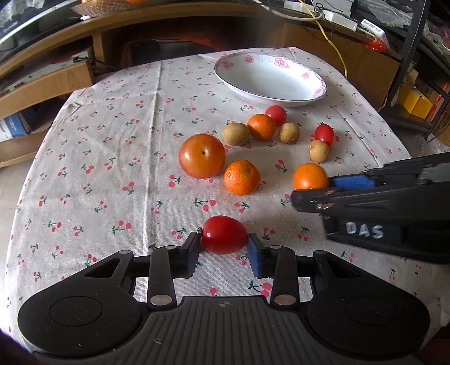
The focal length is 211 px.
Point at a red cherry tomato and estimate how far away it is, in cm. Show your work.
Position in the image: (224, 234)
Endpoints: (223, 254), (226, 216)
Size in the image = √((226 − 223)² + (254 − 216)²) = 38 px
Physical size ≈ 2.7 cm
Distance = focal length × physical size / size in the image = 211 × 2.7 / 38 = 15.0 cm
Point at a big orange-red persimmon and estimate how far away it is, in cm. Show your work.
Position in the image: (201, 156)
Endpoints: (178, 156), (225, 156)
Size in the image = 225 − 178 = 47 px
Physical size ≈ 4.1 cm
Distance = focal length × physical size / size in the image = 211 × 4.1 / 47 = 18.4 cm
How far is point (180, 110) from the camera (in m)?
0.264
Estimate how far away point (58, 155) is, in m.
0.206
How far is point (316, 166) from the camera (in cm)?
16.1
